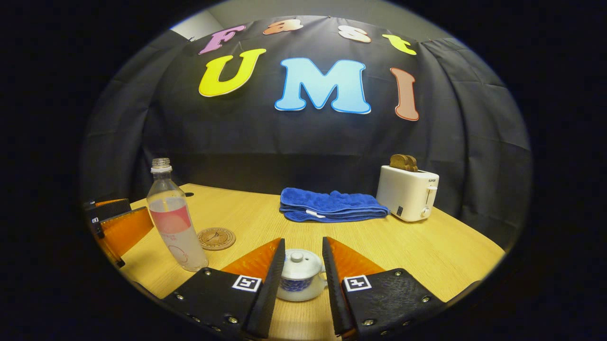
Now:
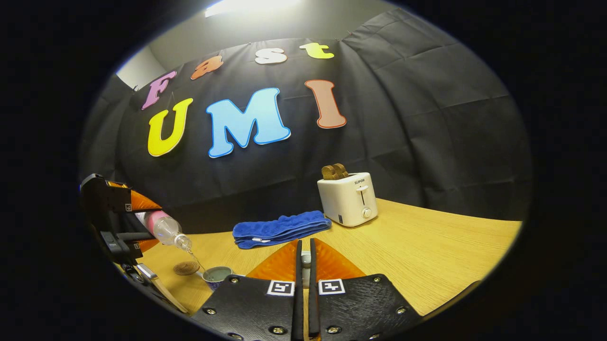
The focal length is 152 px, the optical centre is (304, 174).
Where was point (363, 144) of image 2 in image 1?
[427, 145]
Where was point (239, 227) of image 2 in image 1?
[288, 193]
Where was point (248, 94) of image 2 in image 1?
[331, 60]
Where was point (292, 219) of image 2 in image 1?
[347, 198]
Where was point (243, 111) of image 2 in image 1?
[324, 73]
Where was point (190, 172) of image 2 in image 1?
[245, 121]
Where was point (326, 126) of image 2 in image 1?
[402, 115]
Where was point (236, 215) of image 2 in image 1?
[285, 178]
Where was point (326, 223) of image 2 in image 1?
[384, 212]
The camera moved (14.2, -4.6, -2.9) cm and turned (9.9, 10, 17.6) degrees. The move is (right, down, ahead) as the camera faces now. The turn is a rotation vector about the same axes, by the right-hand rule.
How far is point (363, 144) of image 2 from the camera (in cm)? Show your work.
Same point in image 1: (427, 145)
Lens distortion: too large to triangulate
Depth ≈ 72.1 cm
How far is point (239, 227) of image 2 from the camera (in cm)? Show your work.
Same point in image 1: (288, 193)
Lens distortion: too large to triangulate
Depth ≈ 51.9 cm
